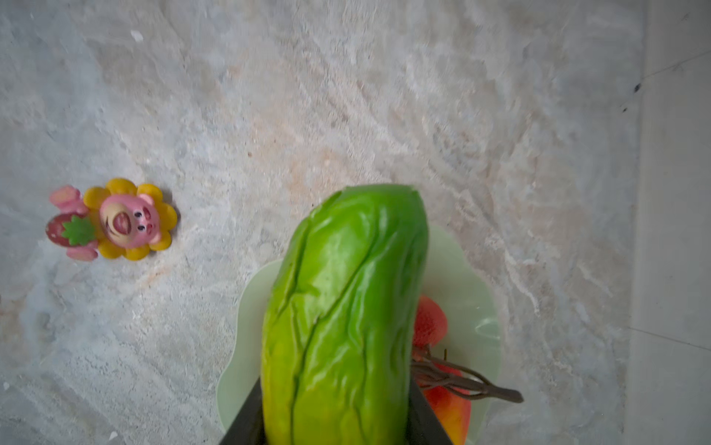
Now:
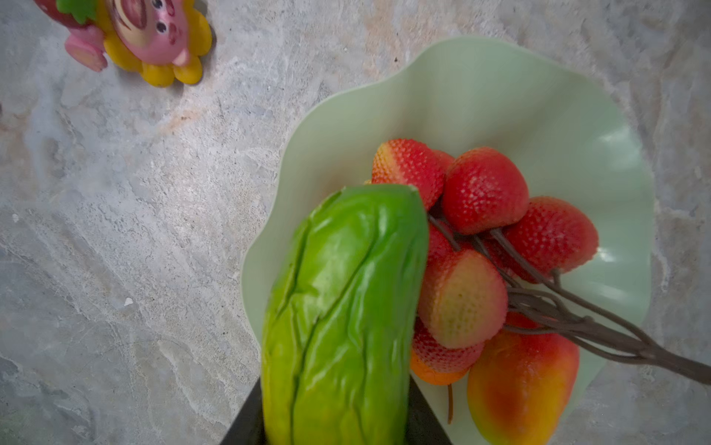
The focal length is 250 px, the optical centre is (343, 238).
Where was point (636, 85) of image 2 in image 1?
[467, 191]
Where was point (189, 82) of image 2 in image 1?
[161, 248]
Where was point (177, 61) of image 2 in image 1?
[152, 241]
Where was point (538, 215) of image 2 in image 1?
hidden
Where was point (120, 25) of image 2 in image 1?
[111, 234]
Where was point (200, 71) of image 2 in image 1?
[169, 239]
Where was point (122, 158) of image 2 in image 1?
[106, 315]
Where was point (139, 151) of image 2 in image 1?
[121, 306]
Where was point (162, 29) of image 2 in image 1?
[142, 228]
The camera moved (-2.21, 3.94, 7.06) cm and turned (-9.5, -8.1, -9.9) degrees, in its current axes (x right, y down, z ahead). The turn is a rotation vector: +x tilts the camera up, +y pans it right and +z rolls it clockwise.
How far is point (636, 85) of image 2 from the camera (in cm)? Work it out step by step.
Match in image 1: (467, 191)
Lens distortion: small, but non-square pixels can throw off triangulation
Estimated depth ≈ 18.5 cm
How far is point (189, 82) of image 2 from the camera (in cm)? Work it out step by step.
Match in image 1: (161, 248)
Lens distortion: small, but non-square pixels can throw off triangulation
Estimated depth ≈ 15.6 cm
